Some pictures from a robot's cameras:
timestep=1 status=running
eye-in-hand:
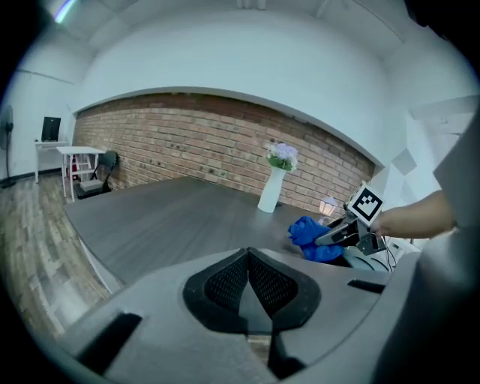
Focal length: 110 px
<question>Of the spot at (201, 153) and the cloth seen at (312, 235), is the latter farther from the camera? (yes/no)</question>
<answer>no</answer>
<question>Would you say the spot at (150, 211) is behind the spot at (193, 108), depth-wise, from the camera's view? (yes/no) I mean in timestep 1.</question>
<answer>no</answer>
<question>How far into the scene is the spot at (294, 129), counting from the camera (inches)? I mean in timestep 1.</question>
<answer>29.9 inches</answer>
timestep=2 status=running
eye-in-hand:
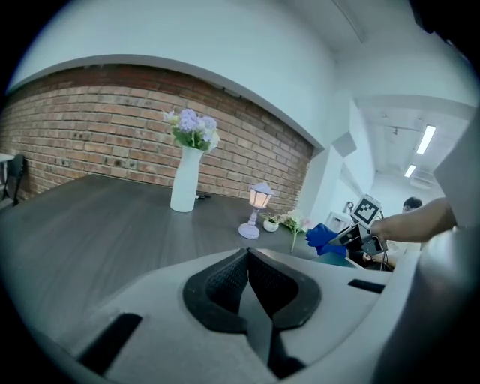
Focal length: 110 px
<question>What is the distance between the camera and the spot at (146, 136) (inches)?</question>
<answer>18.6 inches</answer>
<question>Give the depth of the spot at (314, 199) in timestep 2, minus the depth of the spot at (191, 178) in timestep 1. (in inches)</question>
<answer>6.7 inches</answer>
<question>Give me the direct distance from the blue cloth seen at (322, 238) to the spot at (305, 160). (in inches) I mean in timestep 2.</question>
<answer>38.8 inches</answer>
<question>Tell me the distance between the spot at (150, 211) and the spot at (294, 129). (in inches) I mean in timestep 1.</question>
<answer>38.8 inches</answer>
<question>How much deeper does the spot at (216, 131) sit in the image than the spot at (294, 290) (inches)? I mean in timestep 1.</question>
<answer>29.3 inches</answer>
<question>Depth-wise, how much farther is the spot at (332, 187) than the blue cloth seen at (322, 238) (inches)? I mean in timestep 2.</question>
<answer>30.2 inches</answer>
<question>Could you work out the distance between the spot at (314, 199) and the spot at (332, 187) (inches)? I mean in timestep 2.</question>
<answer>12.4 inches</answer>
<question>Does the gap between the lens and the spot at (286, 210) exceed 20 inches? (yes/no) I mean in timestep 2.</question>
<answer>yes</answer>
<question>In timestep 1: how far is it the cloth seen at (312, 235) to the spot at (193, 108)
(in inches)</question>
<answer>43.6 inches</answer>
